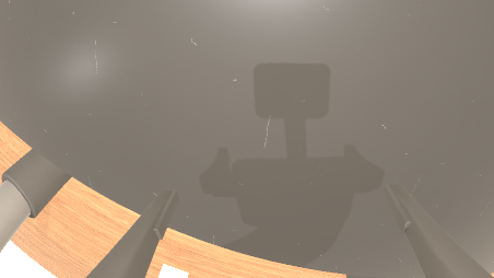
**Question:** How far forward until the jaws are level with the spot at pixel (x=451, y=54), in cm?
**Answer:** 8.4cm.

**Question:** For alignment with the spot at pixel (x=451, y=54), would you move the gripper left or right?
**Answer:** Right.

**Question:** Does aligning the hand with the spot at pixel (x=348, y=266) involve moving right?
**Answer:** Yes.

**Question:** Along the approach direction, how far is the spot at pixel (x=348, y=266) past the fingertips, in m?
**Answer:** 0.097m.

